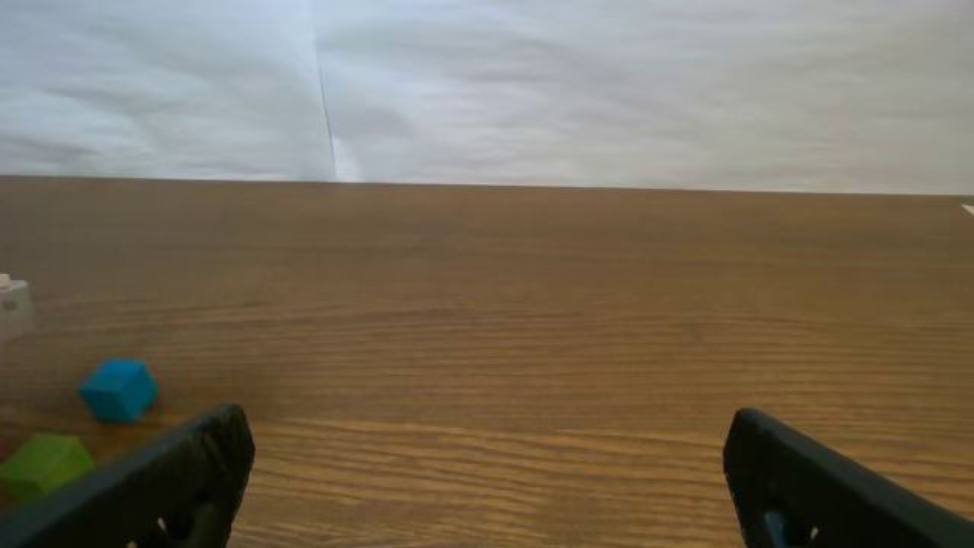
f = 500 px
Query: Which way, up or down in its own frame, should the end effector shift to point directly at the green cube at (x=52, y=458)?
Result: down
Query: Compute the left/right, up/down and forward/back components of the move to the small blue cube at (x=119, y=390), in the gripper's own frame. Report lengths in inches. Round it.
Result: 9 in left / 5 in down / 6 in forward
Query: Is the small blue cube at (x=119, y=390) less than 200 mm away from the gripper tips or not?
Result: no
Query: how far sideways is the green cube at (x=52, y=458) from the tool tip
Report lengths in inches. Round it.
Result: 9 in left
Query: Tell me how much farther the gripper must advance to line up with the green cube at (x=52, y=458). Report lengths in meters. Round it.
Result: 0.11 m
